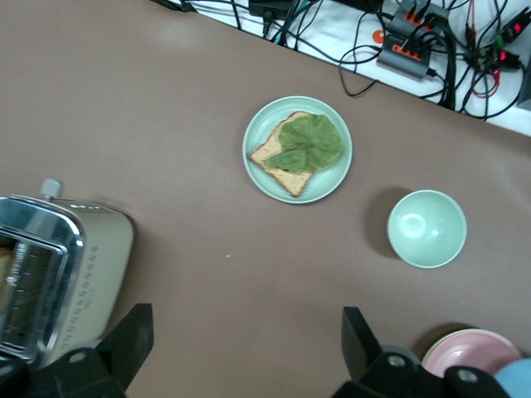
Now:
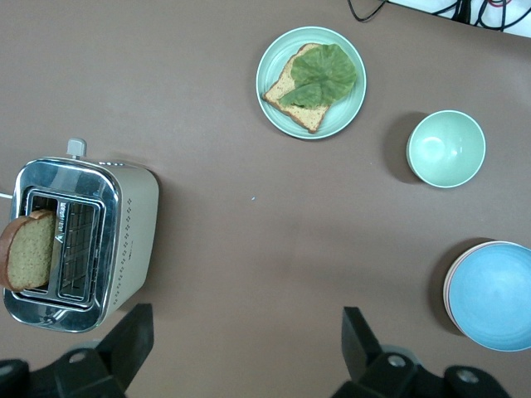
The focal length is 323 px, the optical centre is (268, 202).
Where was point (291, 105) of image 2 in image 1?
[275, 168]
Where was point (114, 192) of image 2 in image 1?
[79, 238]
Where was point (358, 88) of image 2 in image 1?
[344, 158]
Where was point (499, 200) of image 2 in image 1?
[481, 285]
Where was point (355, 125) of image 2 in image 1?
[338, 194]
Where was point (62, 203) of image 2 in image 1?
[22, 244]
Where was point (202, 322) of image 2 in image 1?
[157, 382]
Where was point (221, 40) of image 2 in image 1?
[215, 99]
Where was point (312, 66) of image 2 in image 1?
[300, 133]
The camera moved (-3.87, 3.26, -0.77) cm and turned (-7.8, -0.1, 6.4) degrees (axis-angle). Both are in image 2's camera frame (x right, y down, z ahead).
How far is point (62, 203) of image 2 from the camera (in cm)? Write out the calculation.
Same point in image 1: (22, 244)
Lens distortion: small
Without the rotation = (22, 244) rotated by (7.8, 0.1, -6.4) degrees = (30, 227)
Parallax in x = 30 − 62 = -32 px
Pixels from centre = 30 − 268 = -238 px
Depth = (focal length × move right − pixels from centre × move ahead) / parallax = (323 × (-3.87) − (-238) × (-0.77)) / (-32) = (-1250.01 − 183.26) / (-32) = -1433.27 / (-32) = 44.8 cm
